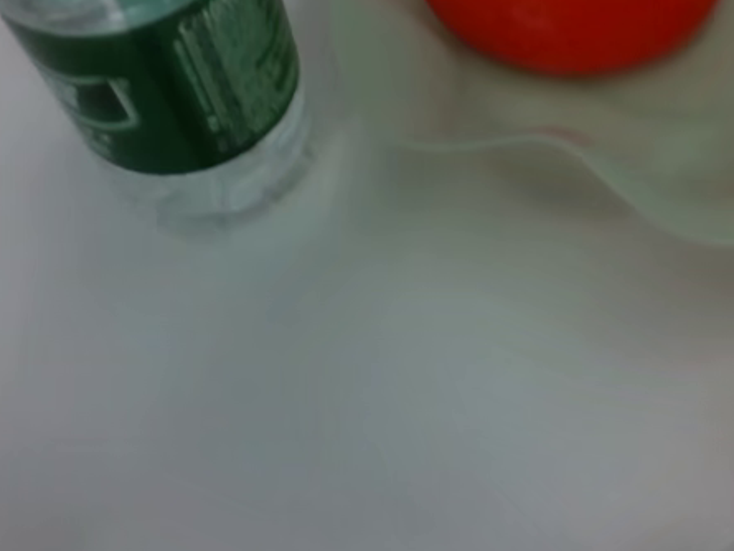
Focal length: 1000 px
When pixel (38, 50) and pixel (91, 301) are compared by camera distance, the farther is pixel (91, 301).
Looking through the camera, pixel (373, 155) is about 272 millimetres away.
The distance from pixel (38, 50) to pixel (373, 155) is 96 millimetres.
